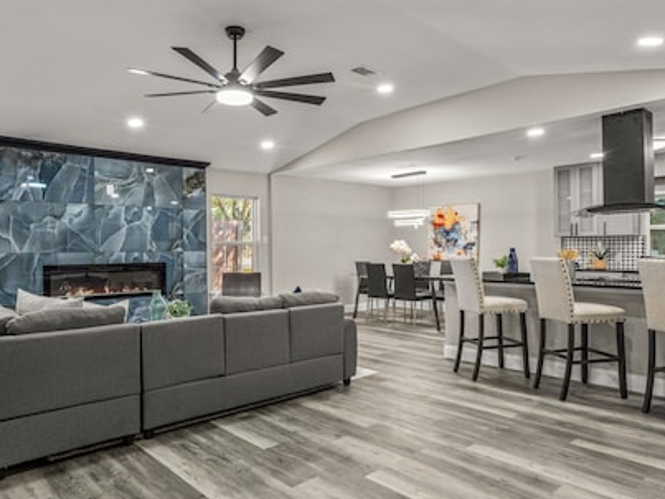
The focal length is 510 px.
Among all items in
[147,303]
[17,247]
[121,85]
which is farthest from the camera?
[147,303]

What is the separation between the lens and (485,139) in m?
5.85

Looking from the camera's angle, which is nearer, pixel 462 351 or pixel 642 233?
pixel 462 351

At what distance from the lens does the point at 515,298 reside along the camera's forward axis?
17.1 ft

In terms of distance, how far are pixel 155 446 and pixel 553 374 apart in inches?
144

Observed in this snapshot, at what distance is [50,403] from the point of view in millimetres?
2866

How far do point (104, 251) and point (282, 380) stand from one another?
3.71 m

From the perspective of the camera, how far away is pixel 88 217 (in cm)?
636

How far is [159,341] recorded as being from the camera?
131 inches

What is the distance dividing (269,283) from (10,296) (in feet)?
12.7

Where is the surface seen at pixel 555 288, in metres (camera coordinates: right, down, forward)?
(1.84, 0.32, 4.33)

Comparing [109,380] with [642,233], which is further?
[642,233]

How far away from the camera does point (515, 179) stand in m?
8.69

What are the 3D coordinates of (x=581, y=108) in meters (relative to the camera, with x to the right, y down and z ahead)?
(2.31, -1.32, 4.84)

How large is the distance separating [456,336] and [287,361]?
7.34ft

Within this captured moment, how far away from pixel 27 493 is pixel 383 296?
6.27m

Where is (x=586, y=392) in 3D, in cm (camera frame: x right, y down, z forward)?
(211, 119, 438)

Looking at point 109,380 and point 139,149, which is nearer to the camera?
point 109,380

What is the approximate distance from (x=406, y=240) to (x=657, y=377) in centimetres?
636

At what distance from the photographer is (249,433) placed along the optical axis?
3396 mm

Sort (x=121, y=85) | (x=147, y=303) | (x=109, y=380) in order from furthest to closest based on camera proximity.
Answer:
(x=147, y=303) → (x=121, y=85) → (x=109, y=380)

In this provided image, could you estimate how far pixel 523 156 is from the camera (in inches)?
272

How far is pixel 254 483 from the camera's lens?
2.68 metres
